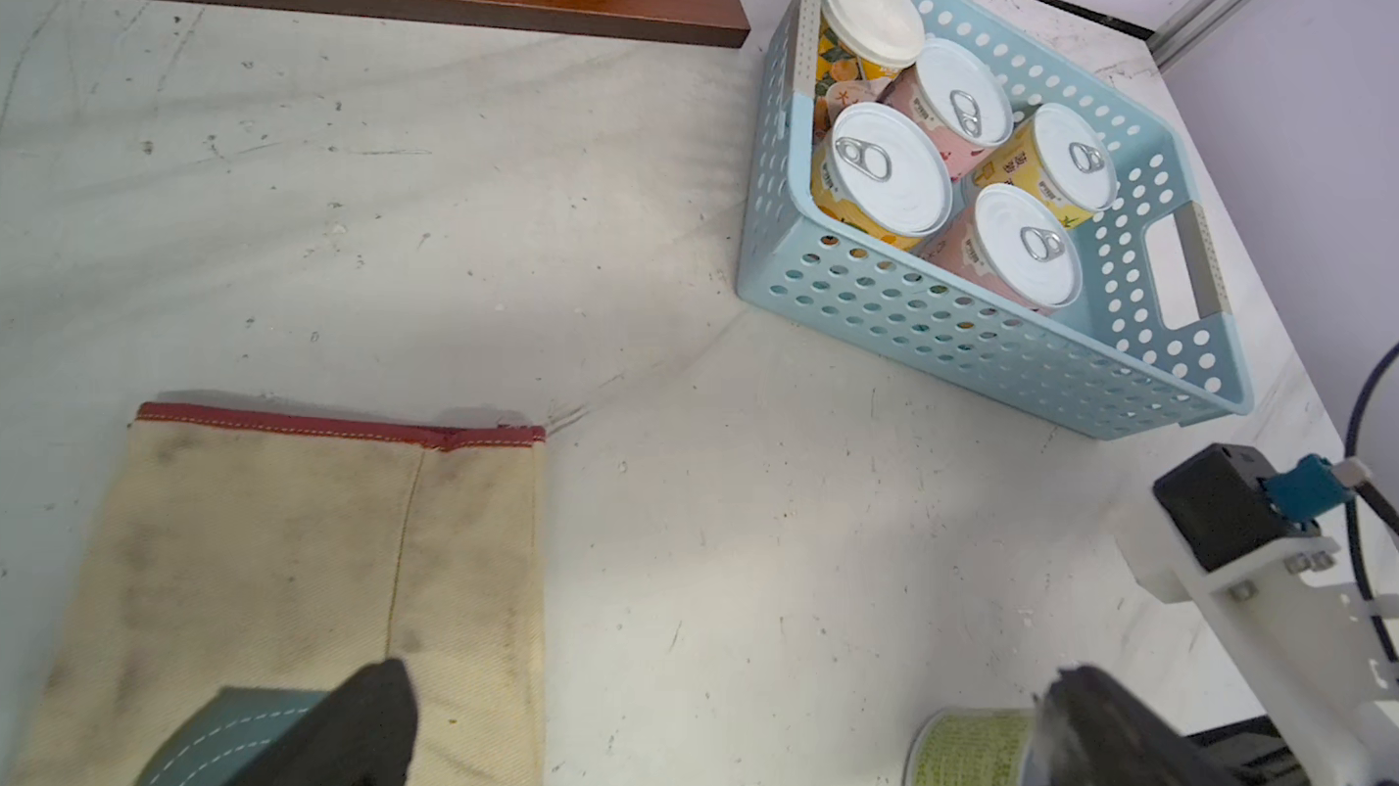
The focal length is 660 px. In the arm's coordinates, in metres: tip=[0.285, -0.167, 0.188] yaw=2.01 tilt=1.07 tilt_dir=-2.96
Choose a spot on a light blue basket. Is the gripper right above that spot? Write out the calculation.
Light blue basket: pixel (1096, 369)
Going straight down, the gripper lands at: (533, 733)
Error right in the image ≈ 0.250 m
Error up in the image ≈ 0.154 m
Image right, in the arm's axes = (cos(yaw), sin(yaw)) = (cos(2.01), sin(2.01)) = (-0.425, 0.905)
Image up, in the arm's axes = (-sin(yaw), cos(yaw)) = (-0.905, -0.425)
Move = error right × image right + error up × image up = 0.250 × (-0.425, 0.905) + 0.154 × (-0.905, -0.425) = (-0.246, 0.161) m
New position = tip + move = (0.285, -0.167) + (-0.246, 0.161) = (0.039, -0.006) m
Length of the move = √((-0.246)² + 0.161²) = 0.294 m
Lined up (within 0.02 m)? 0.294 ≥ 0.02, so no
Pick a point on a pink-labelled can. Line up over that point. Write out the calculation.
Pink-labelled can: pixel (1004, 247)
Going straight down, the gripper lands at: (533, 733)
Error right in the image ≈ 0.205 m
Error up in the image ≈ 0.214 m
Image right, in the arm's axes = (cos(yaw), sin(yaw)) = (cos(2.01), sin(2.01)) = (-0.425, 0.905)
Image up, in the arm's axes = (-sin(yaw), cos(yaw)) = (-0.905, -0.425)
Move = error right × image right + error up × image up = 0.205 × (-0.425, 0.905) + 0.214 × (-0.905, -0.425) = (-0.281, 0.095) m
New position = tip + move = (0.285, -0.167) + (-0.281, 0.095) = (0.004, -0.072) m
Length of the move = √((-0.281)² + 0.095²) = 0.297 m
Lined up already (within 0.02 m)? 0.297 ≥ 0.02, so no
